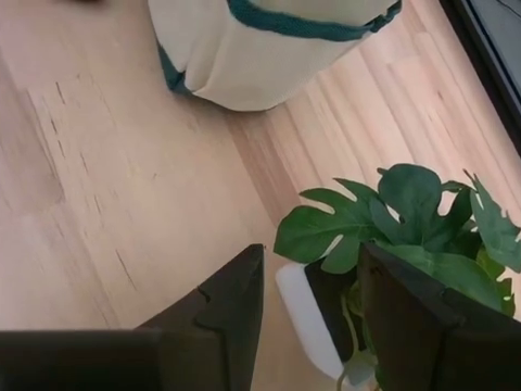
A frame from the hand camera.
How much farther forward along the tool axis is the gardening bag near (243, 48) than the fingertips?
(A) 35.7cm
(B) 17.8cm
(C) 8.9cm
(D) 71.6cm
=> C
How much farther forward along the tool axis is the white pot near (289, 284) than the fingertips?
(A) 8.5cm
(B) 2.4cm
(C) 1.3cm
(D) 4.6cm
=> A
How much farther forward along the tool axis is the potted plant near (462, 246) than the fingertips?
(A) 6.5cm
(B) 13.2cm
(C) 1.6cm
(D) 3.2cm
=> D
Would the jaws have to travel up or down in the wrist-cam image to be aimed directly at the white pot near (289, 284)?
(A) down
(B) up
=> A
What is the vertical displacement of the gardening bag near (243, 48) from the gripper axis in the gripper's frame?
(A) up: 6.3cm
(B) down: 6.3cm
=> A
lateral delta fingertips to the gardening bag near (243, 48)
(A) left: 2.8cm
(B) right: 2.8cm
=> A
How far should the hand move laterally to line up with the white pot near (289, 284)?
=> Left: 0.5cm
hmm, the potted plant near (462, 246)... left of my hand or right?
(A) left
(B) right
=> B
